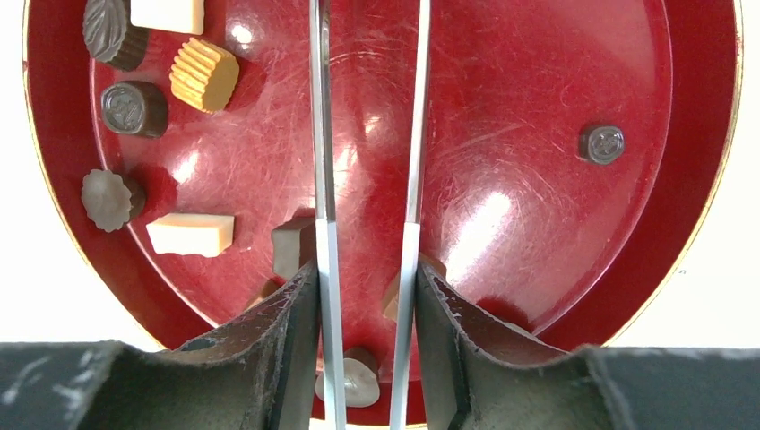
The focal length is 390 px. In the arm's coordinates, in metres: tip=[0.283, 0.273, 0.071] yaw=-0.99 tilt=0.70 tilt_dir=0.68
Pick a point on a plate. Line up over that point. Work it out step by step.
Plate: at (557, 232)
Going straight down, the gripper lands at: (380, 240)
Gap right in the image ≈ 0.089 m
Gap up in the image ≈ 0.006 m
Image right, in the arm's axes = (cos(yaw), sin(yaw)) = (cos(-0.99), sin(-0.99)) = (0.549, -0.836)
Image up, in the arm's axes = (-sin(yaw), cos(yaw)) = (0.836, 0.549)
Move = gap right * image right + gap up * image up = 0.089 * (0.549, -0.836) + 0.006 * (0.836, 0.549) = (0.054, -0.071) m
New position = tip + move = (0.283, 0.273) + (0.054, -0.071) = (0.337, 0.202) m
Length of the move = sqrt(0.054^2 + (-0.071)^2) = 0.089 m
Lined up to begin with (within 0.02 m)? 0.089 >= 0.02, so no
